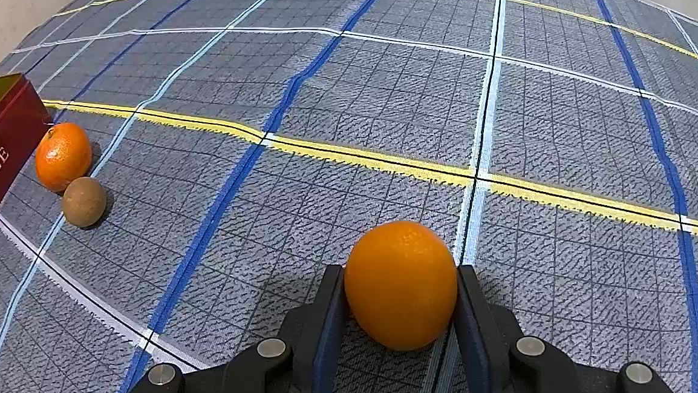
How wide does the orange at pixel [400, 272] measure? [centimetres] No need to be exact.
About 3 cm.
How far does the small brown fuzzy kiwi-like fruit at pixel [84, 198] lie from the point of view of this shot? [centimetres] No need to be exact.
It's 13 cm away.
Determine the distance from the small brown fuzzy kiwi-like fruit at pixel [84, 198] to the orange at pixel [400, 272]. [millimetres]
I get 152 mm.
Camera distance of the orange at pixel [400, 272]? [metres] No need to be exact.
I'd say 0.10 m.
